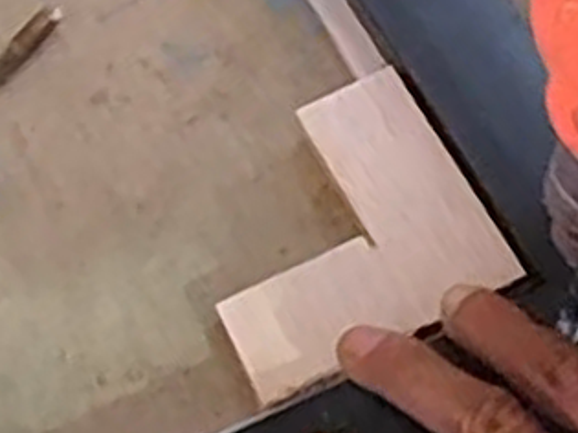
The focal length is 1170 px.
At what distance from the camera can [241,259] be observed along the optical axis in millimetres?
386

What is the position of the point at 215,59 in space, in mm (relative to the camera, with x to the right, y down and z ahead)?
(-27, -57, 428)

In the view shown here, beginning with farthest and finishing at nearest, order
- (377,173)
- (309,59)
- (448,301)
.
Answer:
(309,59)
(377,173)
(448,301)

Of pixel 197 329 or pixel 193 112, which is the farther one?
pixel 193 112

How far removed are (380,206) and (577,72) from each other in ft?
0.480

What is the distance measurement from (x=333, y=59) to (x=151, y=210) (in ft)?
0.287

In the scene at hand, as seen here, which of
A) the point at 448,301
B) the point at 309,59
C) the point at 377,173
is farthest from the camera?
the point at 309,59

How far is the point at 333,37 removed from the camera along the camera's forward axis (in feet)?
1.377

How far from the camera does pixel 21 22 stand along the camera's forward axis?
442 millimetres

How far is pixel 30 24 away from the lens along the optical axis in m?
0.432

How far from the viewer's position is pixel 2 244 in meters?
0.393

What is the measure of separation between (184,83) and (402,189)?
0.311ft

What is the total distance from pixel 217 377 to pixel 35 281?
0.070 m

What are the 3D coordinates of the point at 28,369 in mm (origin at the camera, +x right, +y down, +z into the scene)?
(-81, 47, 369)

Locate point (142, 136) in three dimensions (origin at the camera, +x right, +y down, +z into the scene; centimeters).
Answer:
(-5.1, -2.8, 41.2)

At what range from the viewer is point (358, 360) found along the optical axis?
1.104 ft

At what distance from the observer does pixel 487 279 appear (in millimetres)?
361

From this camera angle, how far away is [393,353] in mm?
331

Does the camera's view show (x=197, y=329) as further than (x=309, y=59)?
No

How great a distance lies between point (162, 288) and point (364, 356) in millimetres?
79

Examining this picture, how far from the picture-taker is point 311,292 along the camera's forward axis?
36.7cm

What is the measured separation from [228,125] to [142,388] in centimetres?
10.1
